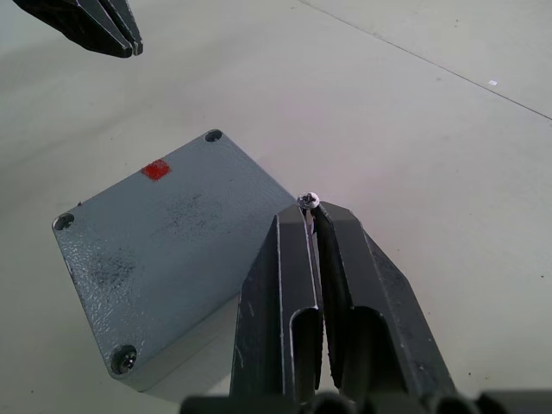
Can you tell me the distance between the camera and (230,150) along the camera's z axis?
0.14 m

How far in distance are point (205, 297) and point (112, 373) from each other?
31 millimetres

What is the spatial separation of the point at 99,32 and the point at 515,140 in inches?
8.96

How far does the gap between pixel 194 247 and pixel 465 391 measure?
0.11 m

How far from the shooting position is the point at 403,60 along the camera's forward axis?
0.27m

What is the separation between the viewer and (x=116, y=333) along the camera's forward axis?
0.10 m

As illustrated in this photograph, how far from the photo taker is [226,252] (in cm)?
11.2

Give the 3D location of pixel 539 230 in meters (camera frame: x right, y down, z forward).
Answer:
(0.129, 0.013, 0.163)

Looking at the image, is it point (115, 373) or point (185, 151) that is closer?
point (115, 373)

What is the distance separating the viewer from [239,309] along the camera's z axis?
0.213 ft

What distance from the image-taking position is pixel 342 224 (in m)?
0.08

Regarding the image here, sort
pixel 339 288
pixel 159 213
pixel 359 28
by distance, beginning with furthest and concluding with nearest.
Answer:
pixel 359 28, pixel 159 213, pixel 339 288

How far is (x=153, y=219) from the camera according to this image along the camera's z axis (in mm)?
124

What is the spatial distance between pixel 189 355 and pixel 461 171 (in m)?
0.17

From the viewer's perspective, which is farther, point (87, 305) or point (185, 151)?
point (185, 151)

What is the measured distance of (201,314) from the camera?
0.10 m

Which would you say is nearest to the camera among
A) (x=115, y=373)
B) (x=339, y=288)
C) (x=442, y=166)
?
(x=339, y=288)

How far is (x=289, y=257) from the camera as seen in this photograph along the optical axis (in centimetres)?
7.1

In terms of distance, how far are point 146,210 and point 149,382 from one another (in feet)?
0.19

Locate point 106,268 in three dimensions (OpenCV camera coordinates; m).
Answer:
(-0.057, 0.022, 0.113)

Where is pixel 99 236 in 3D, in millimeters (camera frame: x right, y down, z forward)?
(-64, 12, 121)

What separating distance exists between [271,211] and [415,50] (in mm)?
235

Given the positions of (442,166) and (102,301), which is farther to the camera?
(442,166)
